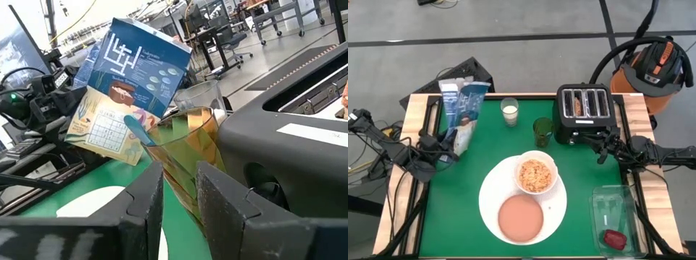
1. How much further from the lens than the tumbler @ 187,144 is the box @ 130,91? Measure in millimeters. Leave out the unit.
297
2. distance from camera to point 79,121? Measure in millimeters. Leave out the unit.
541
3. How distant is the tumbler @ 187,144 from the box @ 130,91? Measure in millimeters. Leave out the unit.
335
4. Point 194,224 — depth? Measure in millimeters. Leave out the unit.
360
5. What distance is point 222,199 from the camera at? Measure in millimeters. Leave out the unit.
75
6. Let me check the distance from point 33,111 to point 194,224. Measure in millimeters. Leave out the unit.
436
